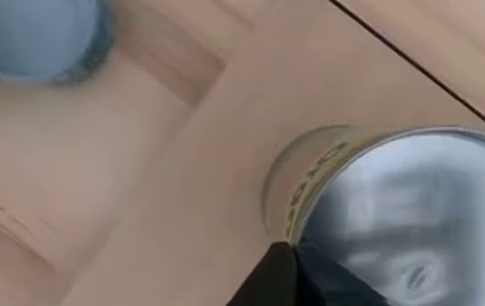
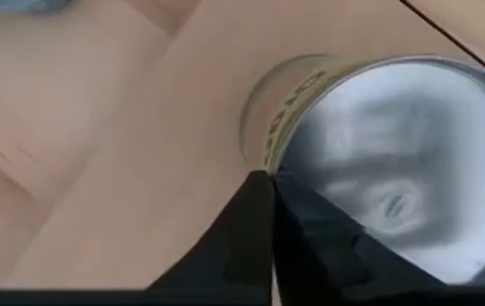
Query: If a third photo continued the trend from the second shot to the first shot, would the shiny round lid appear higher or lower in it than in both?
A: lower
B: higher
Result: A
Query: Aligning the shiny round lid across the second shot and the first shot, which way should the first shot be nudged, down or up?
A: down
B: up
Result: B
